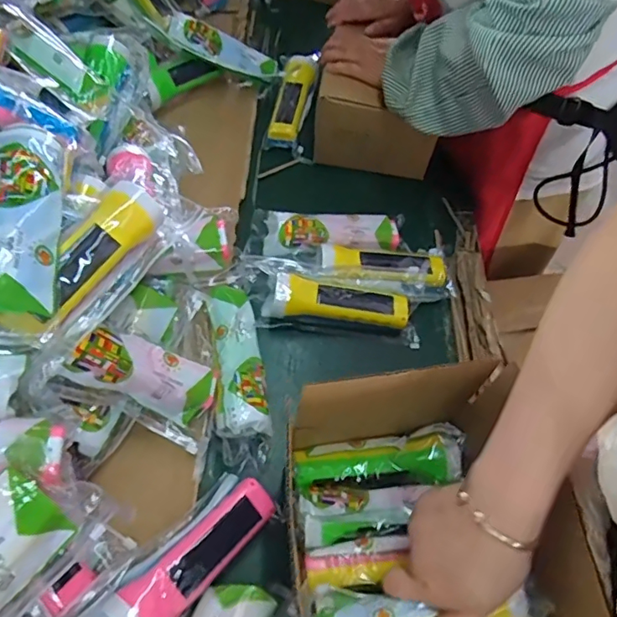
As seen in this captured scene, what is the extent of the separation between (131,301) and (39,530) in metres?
0.233

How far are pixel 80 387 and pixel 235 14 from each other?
0.716 meters

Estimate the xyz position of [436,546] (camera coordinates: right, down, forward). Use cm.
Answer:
(9.2, 17.0, 37.5)

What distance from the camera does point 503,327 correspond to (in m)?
0.731

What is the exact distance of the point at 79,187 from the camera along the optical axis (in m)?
0.516

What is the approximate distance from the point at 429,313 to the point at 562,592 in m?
0.348

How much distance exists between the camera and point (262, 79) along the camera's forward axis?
2.588 ft

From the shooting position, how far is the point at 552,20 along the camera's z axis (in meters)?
0.466

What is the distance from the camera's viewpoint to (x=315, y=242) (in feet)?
2.119

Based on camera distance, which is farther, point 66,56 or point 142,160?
point 142,160

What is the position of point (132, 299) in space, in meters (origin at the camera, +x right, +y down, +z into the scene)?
(-0.173, -0.009, 0.516)

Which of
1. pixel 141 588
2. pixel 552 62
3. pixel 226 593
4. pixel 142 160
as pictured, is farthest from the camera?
pixel 142 160

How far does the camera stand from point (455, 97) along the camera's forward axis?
601 mm

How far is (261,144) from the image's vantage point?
2.475 feet

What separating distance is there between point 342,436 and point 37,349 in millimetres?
278

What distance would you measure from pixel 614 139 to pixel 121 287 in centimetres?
61.6

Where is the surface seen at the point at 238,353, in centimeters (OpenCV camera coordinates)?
(-7.4, 4.7, 55.3)

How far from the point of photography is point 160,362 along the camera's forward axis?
0.491m

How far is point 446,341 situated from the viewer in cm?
64.1

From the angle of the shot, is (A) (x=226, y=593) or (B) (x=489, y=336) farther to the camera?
(B) (x=489, y=336)

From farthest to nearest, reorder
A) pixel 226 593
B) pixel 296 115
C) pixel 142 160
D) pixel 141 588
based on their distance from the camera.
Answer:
pixel 296 115
pixel 142 160
pixel 226 593
pixel 141 588

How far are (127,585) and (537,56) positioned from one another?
0.591 m

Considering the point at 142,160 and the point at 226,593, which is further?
the point at 142,160
